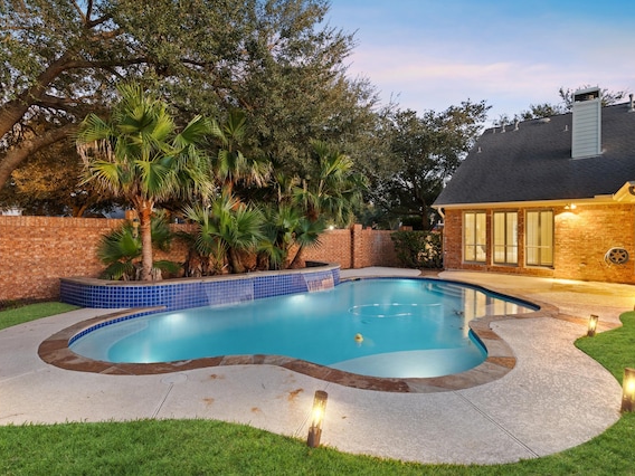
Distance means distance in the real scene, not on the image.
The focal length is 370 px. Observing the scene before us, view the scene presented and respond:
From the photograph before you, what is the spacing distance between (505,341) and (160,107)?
8.45m

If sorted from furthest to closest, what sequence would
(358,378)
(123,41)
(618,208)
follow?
(618,208) > (123,41) > (358,378)

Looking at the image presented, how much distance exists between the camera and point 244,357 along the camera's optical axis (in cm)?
507

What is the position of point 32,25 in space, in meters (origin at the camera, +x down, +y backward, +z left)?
(-4.73, -8.30, 6.32)

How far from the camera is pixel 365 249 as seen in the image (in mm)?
17370

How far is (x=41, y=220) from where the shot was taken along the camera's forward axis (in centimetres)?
907

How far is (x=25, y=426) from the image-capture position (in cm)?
308

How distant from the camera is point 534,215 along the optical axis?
14.0m

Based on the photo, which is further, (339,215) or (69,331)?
(339,215)

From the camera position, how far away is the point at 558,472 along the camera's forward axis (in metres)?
2.54

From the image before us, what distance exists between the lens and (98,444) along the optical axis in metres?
2.79

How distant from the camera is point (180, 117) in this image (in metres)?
10.9

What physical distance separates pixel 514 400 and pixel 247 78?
33.9 ft

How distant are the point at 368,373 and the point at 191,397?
2.66 meters

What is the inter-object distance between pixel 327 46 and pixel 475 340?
1030 cm

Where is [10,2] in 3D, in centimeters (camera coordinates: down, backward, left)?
(-490, -778, 639)

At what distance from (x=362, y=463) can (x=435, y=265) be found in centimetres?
1476

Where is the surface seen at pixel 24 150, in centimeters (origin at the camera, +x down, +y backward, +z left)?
(-242, -1028, 807)

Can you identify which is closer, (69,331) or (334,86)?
(69,331)

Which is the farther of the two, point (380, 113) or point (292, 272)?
point (380, 113)

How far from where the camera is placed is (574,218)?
1270 centimetres

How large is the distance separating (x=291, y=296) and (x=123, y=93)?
6627 mm

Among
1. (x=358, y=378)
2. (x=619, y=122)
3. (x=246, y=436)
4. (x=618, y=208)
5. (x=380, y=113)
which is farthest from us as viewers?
(x=380, y=113)
